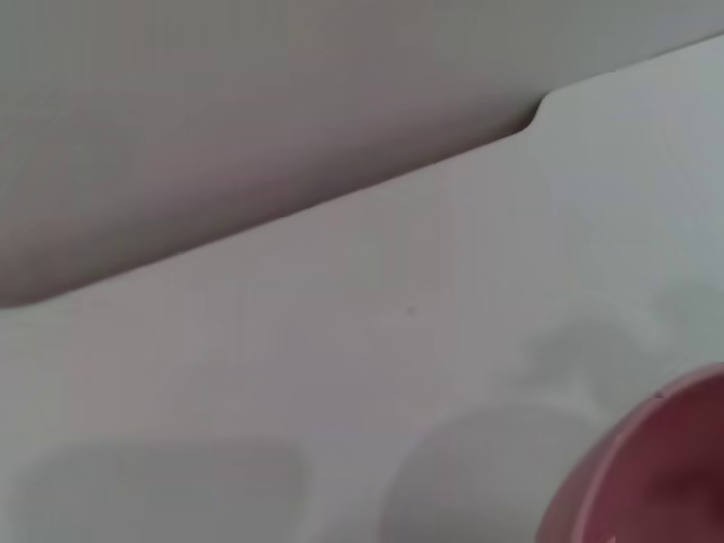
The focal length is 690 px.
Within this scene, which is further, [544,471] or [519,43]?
[519,43]

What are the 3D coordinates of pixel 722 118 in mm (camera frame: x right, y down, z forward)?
(250, -106, 473)

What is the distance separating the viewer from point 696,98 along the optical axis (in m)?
0.485

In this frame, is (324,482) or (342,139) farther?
(342,139)

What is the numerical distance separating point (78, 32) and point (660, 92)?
39.3 cm

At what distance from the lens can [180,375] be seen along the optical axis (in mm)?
288

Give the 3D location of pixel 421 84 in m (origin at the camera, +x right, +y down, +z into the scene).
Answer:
(0.037, -0.105, 0.380)

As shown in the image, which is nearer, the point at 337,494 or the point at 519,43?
the point at 337,494

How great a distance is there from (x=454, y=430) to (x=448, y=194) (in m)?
0.147

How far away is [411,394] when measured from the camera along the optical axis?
299mm

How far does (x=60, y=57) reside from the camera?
0.250 m

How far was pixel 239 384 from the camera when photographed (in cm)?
28.9

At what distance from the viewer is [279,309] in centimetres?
31.8

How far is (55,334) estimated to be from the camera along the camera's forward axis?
29.2cm

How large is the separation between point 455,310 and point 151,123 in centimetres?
16.2

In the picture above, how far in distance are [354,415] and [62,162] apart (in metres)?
0.159

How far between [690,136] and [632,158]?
2.21 inches

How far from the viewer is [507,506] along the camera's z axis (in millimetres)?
273

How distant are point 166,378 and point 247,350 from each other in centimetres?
3.5

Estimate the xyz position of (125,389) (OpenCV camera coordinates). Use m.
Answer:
(-0.093, 0.047, 0.280)

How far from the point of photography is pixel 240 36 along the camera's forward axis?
0.946 ft
